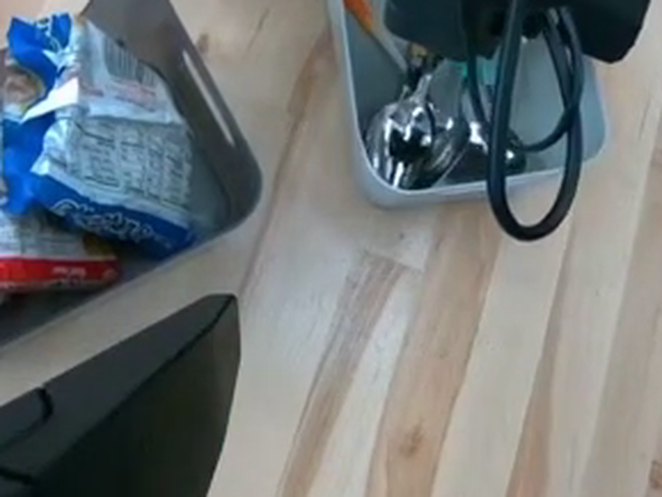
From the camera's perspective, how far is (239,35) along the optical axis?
0.46m

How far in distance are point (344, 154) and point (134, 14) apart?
14.6 centimetres

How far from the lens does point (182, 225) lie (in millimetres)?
396

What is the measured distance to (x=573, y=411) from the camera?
458mm

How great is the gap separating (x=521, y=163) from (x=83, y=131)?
26.4 cm

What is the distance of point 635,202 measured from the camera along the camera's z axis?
485 millimetres

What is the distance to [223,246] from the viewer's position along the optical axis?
43.9 cm

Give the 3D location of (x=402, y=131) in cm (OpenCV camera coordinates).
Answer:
(4.4, -7.2, 44.7)

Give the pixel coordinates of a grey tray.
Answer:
[200, 117]

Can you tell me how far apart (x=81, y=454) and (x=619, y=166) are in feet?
1.57

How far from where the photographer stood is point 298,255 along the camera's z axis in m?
0.44

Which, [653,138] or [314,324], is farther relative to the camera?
[653,138]

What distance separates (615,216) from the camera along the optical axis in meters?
0.48

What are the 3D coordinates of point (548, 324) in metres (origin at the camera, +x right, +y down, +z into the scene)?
(0.138, 0.047, 0.463)

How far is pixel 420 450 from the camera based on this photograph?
0.44m

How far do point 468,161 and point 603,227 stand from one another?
10.6 cm

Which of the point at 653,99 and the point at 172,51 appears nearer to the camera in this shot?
the point at 172,51

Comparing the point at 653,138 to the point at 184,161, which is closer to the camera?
the point at 184,161
